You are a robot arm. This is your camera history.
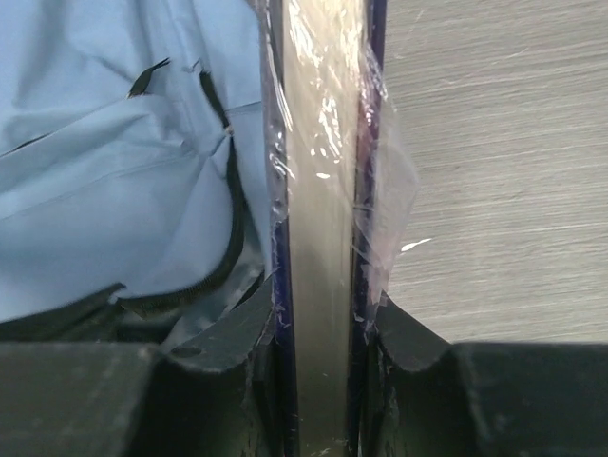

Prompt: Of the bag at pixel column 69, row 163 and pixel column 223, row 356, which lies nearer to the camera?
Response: Pixel column 223, row 356

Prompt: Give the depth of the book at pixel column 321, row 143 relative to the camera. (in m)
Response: Roughly 0.064 m

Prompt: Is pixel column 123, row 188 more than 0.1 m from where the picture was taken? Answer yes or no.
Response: Yes

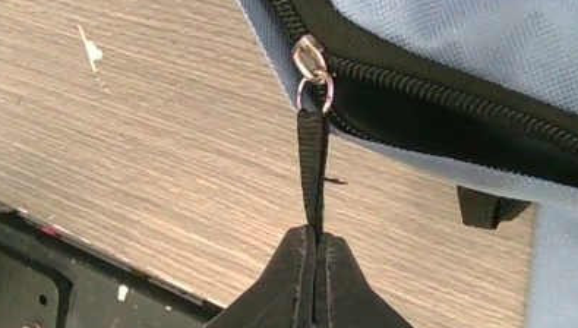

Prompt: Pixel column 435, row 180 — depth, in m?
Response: Roughly 0.251 m

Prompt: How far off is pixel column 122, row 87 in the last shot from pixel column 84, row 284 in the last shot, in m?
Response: Roughly 0.110 m

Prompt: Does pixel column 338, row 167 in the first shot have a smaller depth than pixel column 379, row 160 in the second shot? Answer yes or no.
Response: Yes

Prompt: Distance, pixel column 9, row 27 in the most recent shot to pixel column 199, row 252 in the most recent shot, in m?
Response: Roughly 0.157 m

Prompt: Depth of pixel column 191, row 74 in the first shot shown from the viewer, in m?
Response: Roughly 0.316 m

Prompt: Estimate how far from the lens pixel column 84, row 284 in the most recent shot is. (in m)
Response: Roughly 0.345 m

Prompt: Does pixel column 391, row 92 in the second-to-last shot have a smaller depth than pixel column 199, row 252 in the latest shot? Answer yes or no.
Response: No

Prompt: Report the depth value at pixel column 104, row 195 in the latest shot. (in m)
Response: Roughly 0.332 m

